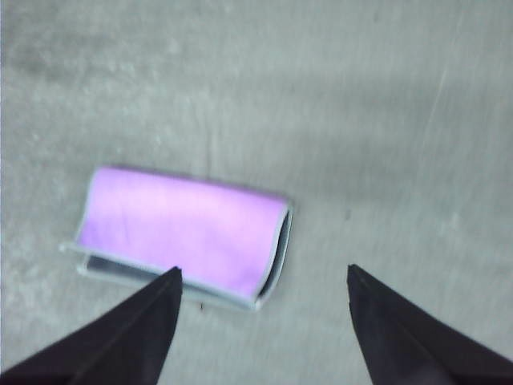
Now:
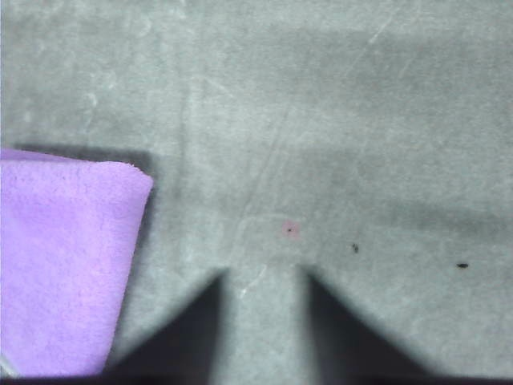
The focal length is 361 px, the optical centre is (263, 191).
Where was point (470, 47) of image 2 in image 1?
[351, 113]
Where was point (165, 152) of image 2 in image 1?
[199, 167]
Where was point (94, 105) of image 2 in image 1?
[158, 143]
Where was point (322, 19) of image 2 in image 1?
[280, 99]
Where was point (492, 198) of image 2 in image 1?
[360, 185]
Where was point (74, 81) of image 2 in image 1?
[146, 130]
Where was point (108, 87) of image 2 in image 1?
[166, 133]
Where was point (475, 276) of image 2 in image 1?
[353, 221]
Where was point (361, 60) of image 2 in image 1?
[299, 119]
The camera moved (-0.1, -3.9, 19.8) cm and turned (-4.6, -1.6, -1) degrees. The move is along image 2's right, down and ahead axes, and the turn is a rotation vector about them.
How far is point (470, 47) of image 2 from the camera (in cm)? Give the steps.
In image 1: (351, 113)
Lens distortion: small
Without the rotation = (351, 113) rotated by (4.6, 1.6, 1) degrees = (365, 83)
Parallax in x = 365 - 470 = -105 px
Pixels from centre = 365 - 263 = 102 px
Depth = (focal length * move right - pixels from centre * move ahead) / parallax = (361 * (-0.1) - 102 * 19.8) / (-105) = (-36.1 - 2019.6) / (-105) = -2055.7 / (-105) = 19.6 cm
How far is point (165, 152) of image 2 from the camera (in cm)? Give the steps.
In image 1: (199, 167)
Lens distortion: small
Without the rotation = (199, 167) rotated by (4.6, 1.6, 1) degrees = (210, 137)
Parallax in x = 210 - 165 = 45 px
Pixels from centre = 210 - 263 = -53 px
Depth = (focal length * move right - pixels from centre * move ahead) / parallax = (361 * (-0.1) - (-53) * 19.8) / 45 = (-36.1 - (-1049.4)) / 45 = 1013.3 / 45 = 22.5 cm
